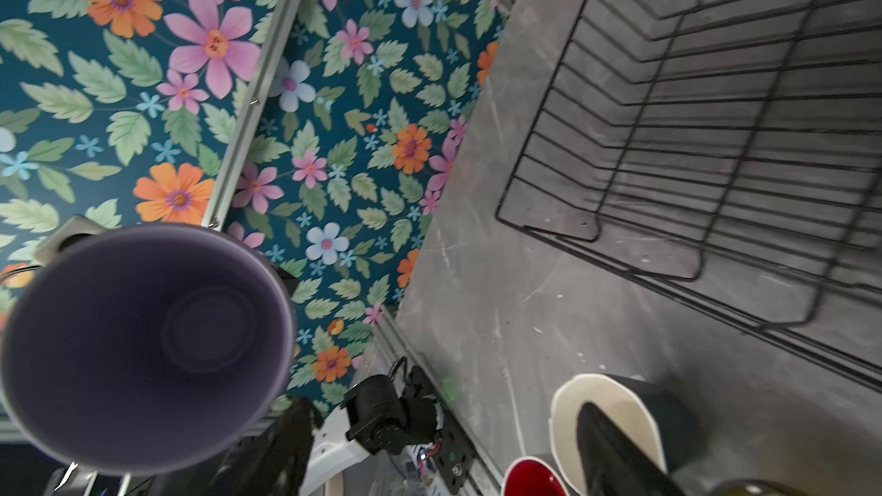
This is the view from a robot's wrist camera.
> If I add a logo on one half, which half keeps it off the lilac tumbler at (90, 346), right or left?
right
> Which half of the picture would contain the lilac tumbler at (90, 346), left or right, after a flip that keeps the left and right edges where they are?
left
